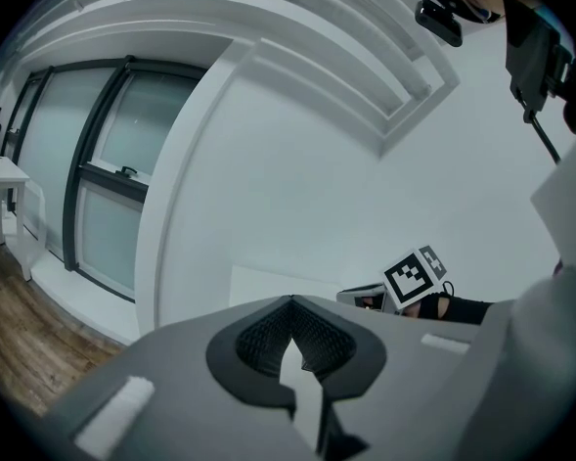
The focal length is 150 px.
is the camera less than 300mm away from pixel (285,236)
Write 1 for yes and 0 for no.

0

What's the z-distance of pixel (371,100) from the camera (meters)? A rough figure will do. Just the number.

0.70

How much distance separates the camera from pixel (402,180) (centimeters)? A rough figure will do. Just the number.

62

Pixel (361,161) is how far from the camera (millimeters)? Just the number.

748

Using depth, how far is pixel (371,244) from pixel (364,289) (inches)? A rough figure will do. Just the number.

22

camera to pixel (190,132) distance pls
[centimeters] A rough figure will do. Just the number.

46

